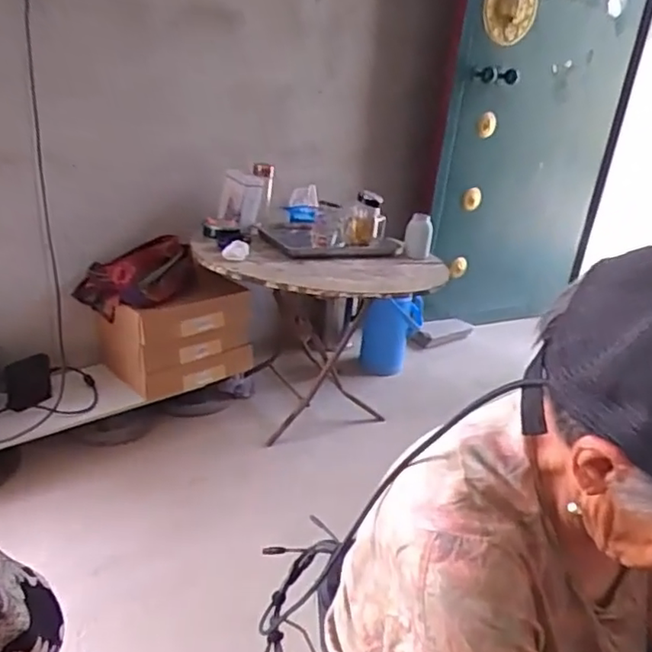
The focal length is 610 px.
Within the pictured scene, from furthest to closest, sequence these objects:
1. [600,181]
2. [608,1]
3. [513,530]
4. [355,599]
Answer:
[600,181]
[608,1]
[355,599]
[513,530]

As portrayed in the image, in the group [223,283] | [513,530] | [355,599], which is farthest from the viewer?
[223,283]

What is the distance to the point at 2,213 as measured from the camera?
58.37 inches

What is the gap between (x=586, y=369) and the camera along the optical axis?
375mm

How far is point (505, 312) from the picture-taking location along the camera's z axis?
269.5 cm

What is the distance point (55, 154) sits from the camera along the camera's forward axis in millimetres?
1684

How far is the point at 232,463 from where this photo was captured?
5.386 feet

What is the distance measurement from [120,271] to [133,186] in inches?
12.22

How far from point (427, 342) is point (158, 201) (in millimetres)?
1151

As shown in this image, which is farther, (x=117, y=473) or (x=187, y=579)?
(x=117, y=473)

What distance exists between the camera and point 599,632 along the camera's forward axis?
20.98 inches

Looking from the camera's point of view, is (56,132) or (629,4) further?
(629,4)

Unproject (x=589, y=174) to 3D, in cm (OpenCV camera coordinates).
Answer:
(105.9, -61.1, 247.3)

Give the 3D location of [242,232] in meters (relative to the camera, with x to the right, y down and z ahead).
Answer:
(-0.251, -0.278, 1.821)

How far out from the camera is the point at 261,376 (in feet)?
6.759

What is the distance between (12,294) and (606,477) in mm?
1522

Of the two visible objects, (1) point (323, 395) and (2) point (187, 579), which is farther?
(1) point (323, 395)

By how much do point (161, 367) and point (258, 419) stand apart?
332 mm

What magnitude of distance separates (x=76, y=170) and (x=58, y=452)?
0.785 m

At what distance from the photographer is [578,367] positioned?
1.252ft

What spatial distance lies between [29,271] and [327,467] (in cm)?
92.2

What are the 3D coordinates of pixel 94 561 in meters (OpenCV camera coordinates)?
(-0.481, 0.490, 1.268)

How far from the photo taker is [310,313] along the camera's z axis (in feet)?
5.940
